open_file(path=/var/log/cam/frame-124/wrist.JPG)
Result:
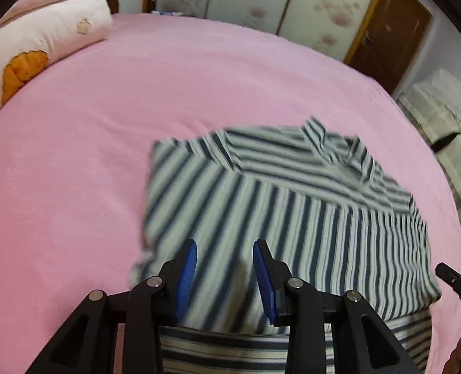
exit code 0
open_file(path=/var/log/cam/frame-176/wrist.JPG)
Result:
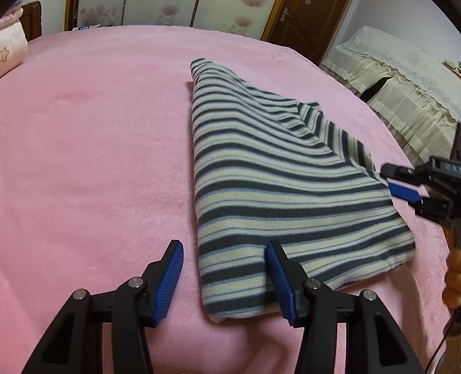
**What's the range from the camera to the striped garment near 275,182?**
About 155 millimetres

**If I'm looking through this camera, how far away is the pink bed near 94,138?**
About 160 millimetres

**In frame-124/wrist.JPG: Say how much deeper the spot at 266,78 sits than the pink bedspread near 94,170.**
About 222 millimetres

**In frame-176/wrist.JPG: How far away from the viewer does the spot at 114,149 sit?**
About 157 millimetres

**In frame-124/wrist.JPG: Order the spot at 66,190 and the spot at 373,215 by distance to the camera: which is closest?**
The spot at 66,190

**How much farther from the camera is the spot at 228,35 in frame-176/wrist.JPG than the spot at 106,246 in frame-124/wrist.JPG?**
803 millimetres

